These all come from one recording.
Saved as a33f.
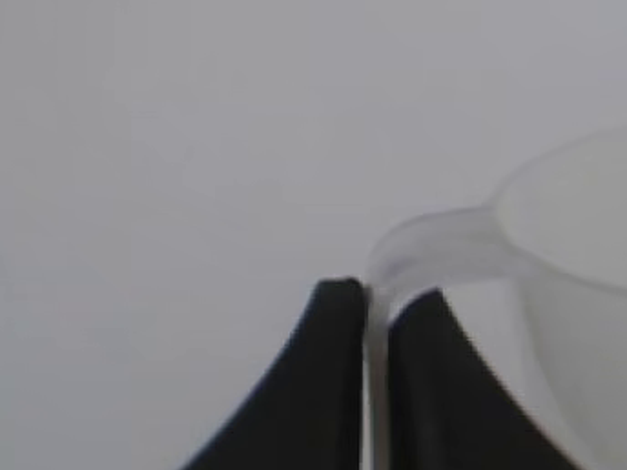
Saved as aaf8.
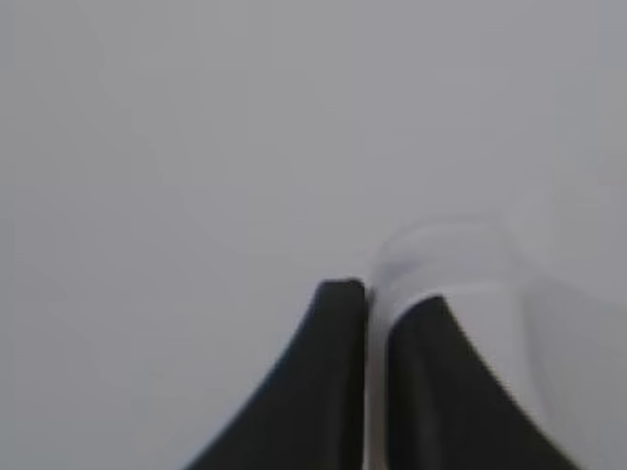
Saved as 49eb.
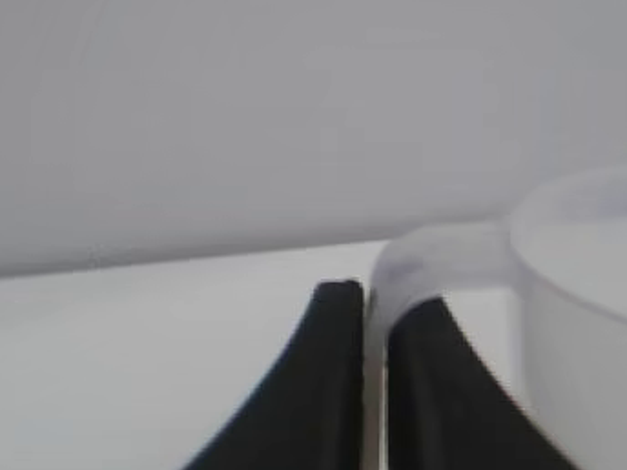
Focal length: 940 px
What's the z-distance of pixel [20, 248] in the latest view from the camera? 439 millimetres
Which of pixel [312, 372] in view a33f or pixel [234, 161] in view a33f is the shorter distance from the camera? pixel [312, 372] in view a33f
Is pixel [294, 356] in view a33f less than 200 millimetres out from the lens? yes
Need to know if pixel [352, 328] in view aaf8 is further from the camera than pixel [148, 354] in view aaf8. no
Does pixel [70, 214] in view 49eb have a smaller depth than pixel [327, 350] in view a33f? no
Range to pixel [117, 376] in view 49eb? 373 millimetres
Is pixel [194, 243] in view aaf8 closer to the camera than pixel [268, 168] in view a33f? yes
